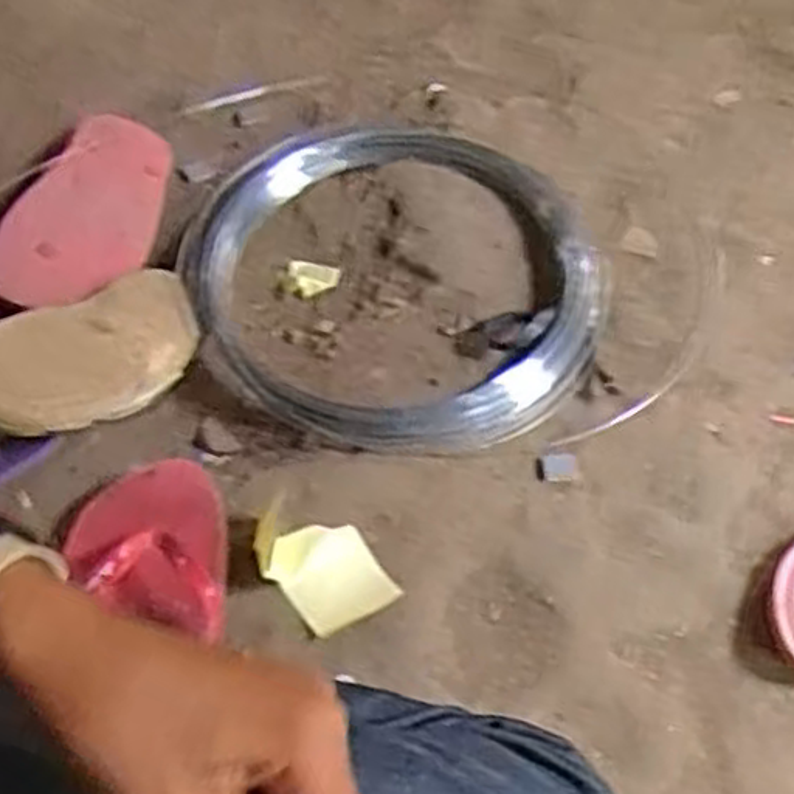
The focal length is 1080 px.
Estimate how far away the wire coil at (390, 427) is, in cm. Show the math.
Endpoints: (177, 270), (603, 270)
True size ≈ 36.3 cm
Size in the image = 603 - 177 = 426 px
Distance from the camera = focal length × true size / size in the image = 1080 × 36.3 / 426 = 92.0 cm
